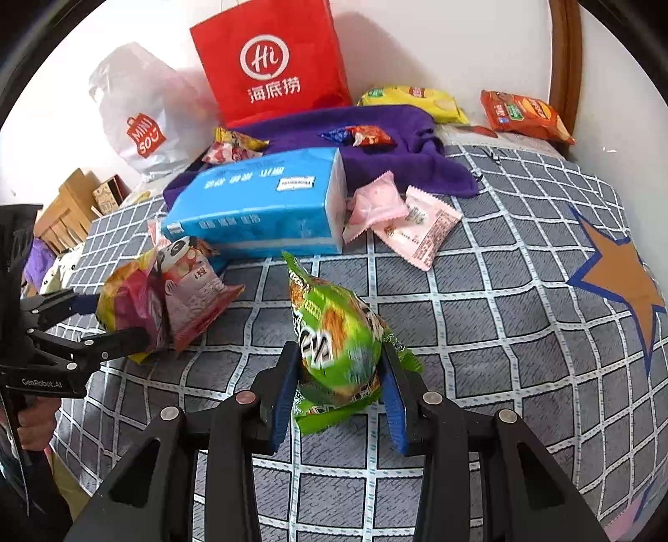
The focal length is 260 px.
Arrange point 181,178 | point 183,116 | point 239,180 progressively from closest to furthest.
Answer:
point 239,180 → point 181,178 → point 183,116

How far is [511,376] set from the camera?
120 mm

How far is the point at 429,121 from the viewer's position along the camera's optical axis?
0.921ft

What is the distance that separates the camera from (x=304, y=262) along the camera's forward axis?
0.660 ft

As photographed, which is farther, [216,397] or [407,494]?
[216,397]

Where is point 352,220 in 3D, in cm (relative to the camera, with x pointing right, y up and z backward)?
(1.0, 4.8, -19.0)

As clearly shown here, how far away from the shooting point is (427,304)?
0.163 metres

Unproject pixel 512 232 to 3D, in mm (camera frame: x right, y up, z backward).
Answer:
(150, 45, -182)

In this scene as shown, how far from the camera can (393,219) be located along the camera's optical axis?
0.185 m

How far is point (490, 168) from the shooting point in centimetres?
24.1

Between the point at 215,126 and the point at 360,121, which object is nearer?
the point at 360,121

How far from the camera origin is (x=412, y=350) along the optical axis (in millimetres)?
147

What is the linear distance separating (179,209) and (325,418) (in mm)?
200

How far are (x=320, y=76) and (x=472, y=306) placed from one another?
1.259 feet

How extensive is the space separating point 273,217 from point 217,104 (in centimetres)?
42.8

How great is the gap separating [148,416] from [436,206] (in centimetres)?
28.8

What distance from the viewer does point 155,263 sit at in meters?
0.145

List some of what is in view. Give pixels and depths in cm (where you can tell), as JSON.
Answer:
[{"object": "green snack packet", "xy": [338, 334], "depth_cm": 9.6}, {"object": "purple towel", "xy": [397, 138], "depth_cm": 29.6}, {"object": "white shopping bag", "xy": [134, 113]}, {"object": "red paper bag", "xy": [272, 63]}, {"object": "panda-print packet", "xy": [188, 284], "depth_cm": 15.1}, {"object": "yellow chip bag", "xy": [413, 100], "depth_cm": 32.8}]
